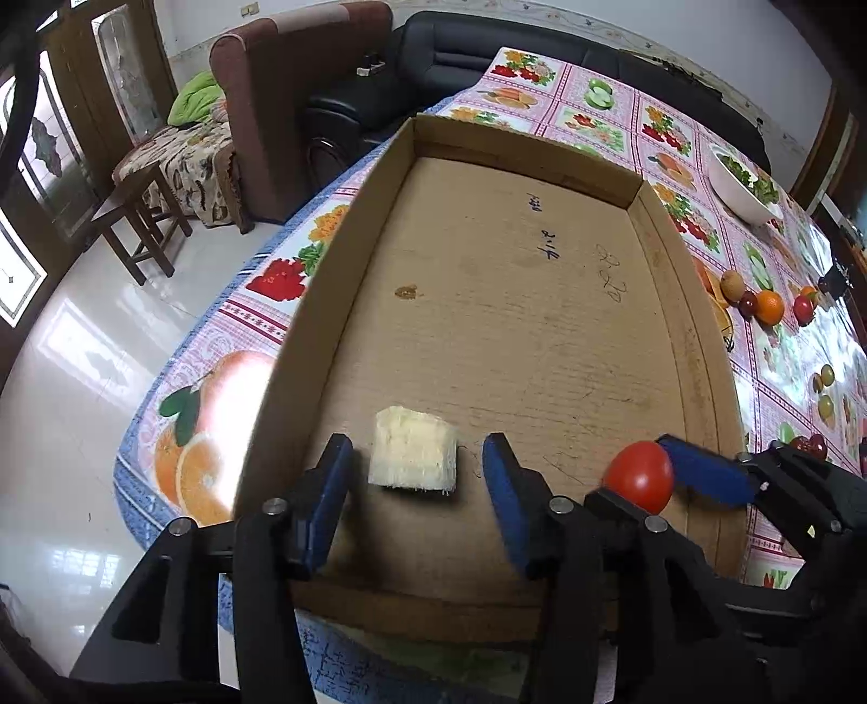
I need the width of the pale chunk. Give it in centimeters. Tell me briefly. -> Around 2.8 centimetres, I'd say.
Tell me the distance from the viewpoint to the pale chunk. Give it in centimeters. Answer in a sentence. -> It's 10.1 centimetres away.
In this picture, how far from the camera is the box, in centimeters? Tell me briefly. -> 15.9 centimetres, roughly.
